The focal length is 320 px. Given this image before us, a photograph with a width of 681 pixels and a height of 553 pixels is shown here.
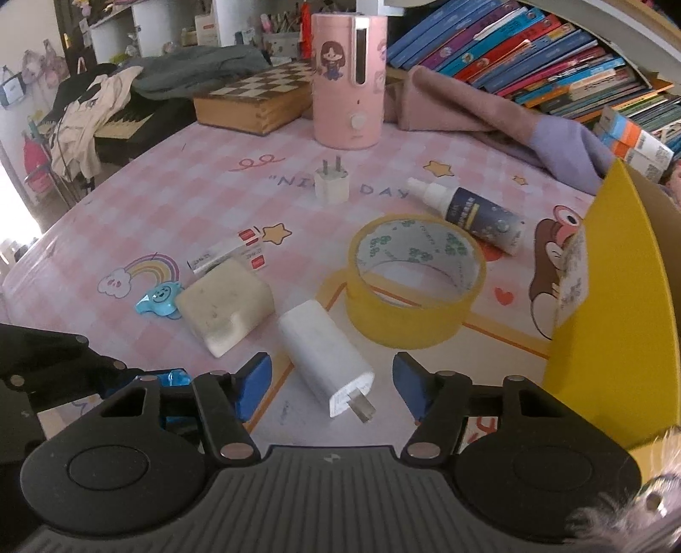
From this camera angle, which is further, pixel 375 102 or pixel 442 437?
pixel 375 102

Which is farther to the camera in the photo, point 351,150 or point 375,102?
point 351,150

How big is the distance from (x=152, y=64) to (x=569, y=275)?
84.2 cm

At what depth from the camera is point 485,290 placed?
0.224 metres

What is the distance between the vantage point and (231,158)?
0.347m

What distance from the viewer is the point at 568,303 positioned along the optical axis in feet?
0.614

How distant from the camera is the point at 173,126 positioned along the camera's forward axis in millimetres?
425

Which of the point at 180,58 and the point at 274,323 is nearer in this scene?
the point at 274,323

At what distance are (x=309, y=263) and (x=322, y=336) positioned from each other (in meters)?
0.097

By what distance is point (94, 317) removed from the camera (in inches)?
8.26

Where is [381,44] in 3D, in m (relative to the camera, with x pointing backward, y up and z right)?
(-0.259, 0.250, 0.054)

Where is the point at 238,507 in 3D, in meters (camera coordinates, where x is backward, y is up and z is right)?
(-0.040, -0.036, -0.015)

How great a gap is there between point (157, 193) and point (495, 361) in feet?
1.196

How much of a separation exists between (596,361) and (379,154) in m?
0.309

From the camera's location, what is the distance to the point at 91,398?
167mm

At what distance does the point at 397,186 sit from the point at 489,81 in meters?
0.346

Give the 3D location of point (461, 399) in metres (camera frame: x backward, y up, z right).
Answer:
(-0.076, -0.031, 0.035)

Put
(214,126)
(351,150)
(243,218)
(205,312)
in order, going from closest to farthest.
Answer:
(205,312), (243,218), (351,150), (214,126)

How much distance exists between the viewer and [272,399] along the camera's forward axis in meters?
0.177

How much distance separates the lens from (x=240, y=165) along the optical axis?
335 millimetres

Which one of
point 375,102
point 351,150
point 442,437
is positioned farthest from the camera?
point 351,150

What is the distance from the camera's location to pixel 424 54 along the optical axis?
442mm

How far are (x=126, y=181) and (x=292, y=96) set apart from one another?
0.823 ft
